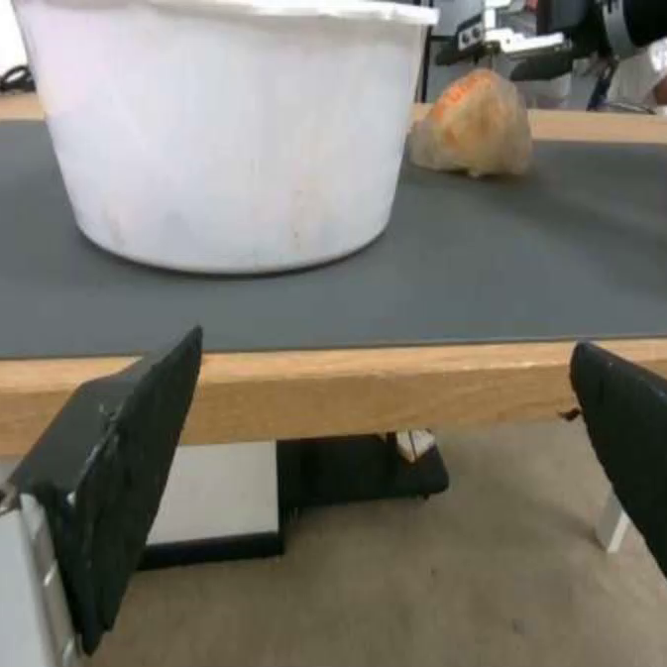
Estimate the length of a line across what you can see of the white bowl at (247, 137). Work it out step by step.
Physical size: about 18.7 cm
Opposite edges: (50, 137), (406, 137)
Size in pixels = 406 - 50 = 356 px
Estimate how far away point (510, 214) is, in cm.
35.7
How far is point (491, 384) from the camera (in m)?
0.219
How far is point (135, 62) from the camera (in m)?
0.196
